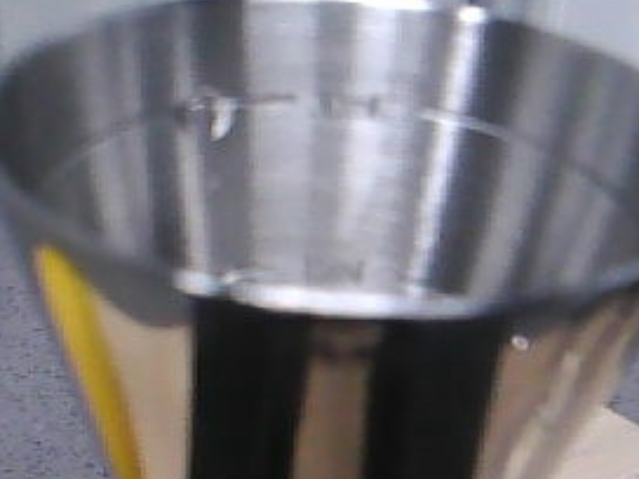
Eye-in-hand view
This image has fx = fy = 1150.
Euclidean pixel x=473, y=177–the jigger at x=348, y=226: 1.2 centimetres
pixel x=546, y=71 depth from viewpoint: 10.0 centimetres
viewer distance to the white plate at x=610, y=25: can't see any white plate
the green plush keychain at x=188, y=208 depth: no green plush keychain visible
